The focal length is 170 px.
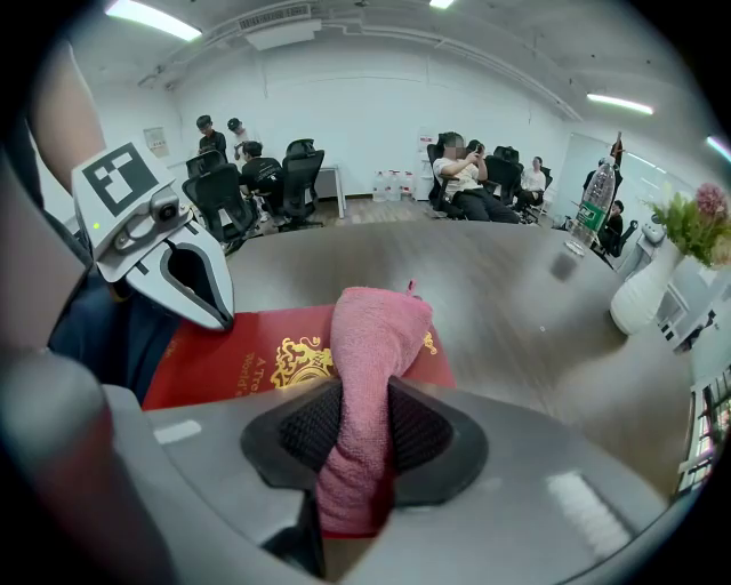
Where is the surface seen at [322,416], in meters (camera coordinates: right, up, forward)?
(-0.021, -0.061, 0.074)

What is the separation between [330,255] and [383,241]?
4.33 inches

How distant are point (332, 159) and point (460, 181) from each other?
6.879 ft

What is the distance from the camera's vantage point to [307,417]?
0.208ft

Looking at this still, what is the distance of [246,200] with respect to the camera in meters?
1.52

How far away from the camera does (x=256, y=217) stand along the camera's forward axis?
163.1 cm

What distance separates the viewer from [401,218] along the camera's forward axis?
2230 millimetres

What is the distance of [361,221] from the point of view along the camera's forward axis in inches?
86.36

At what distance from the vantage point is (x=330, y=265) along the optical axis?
0.940 feet

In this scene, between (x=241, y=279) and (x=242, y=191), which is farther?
(x=242, y=191)

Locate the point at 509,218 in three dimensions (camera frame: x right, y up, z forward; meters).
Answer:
(1.323, 0.677, 1.220)

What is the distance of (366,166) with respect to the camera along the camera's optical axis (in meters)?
2.50

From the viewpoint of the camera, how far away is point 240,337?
14.0 cm

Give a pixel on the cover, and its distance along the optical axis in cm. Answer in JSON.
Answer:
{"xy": [268, 354], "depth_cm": 12.9}

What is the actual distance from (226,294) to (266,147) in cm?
337.4

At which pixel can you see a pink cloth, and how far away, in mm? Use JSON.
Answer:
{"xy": [369, 376], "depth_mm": 96}

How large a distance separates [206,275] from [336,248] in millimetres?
230

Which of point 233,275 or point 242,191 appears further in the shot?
point 242,191

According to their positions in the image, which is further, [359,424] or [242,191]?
[242,191]
